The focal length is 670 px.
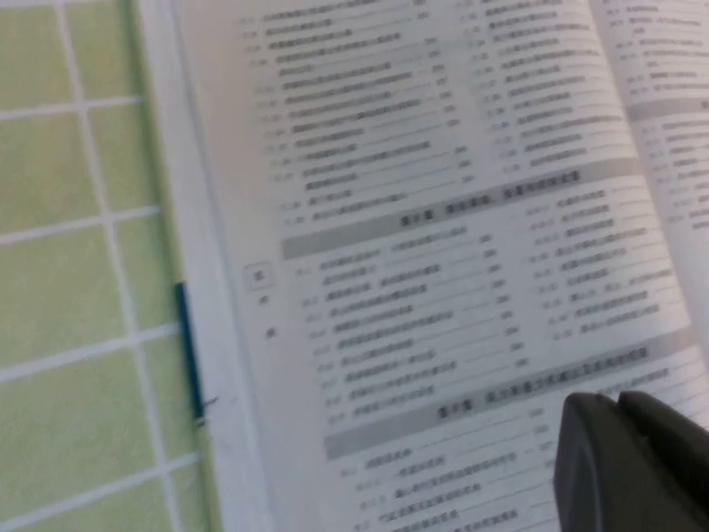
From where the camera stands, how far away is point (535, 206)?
259 mm

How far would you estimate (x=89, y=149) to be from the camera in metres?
0.243

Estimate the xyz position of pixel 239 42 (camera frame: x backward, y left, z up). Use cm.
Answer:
(-26.8, 4.4, 9.3)

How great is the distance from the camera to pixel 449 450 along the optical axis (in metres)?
0.236

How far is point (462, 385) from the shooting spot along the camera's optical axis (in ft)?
0.792

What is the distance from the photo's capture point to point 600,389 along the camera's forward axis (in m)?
0.245

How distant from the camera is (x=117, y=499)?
212 mm

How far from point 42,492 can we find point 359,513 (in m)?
0.100

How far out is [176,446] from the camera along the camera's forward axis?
0.223 metres

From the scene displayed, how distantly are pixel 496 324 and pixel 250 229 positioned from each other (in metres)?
0.097

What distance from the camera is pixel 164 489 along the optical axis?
8.57 inches

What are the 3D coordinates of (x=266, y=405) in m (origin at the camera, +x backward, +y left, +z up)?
(-0.232, 0.029, -0.045)

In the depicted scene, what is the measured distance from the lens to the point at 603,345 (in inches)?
9.86

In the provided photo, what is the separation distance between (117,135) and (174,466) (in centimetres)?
12.0

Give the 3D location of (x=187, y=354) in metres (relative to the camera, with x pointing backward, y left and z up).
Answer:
(-0.231, 0.056, -0.027)

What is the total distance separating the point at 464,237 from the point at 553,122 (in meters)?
0.062

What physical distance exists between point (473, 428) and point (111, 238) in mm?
144

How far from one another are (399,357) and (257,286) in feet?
0.189
